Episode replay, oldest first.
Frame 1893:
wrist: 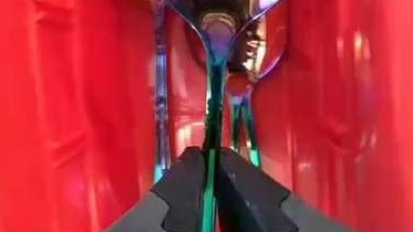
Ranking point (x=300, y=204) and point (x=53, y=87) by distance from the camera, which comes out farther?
Point (x=53, y=87).
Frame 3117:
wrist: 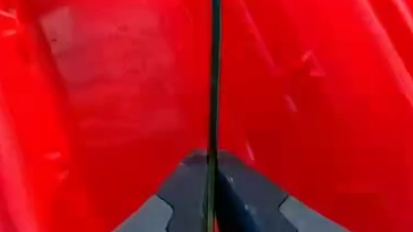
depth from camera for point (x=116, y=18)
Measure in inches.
Approx. 7 inches.
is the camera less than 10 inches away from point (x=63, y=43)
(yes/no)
Yes.
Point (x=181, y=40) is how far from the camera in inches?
Approx. 7 inches.
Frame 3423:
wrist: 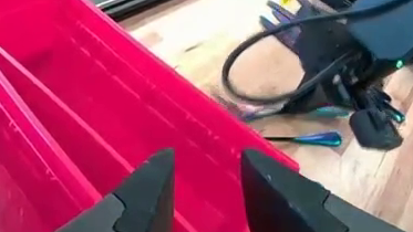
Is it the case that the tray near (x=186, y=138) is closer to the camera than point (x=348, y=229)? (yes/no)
No.
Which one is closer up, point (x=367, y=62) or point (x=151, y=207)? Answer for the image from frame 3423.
Point (x=151, y=207).
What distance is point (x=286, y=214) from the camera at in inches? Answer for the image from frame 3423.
Approx. 3 inches.
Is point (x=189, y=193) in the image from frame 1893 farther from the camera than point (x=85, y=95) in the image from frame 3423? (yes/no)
No.
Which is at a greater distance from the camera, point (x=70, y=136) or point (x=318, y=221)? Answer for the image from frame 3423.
Point (x=70, y=136).
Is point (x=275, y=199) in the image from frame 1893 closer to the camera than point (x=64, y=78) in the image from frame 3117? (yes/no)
Yes.
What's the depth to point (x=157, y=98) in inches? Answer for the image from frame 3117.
Approx. 7 inches.
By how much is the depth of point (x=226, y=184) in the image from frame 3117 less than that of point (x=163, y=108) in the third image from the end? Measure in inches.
3 inches.
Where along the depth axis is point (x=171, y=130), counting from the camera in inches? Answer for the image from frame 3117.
Approx. 7 inches.
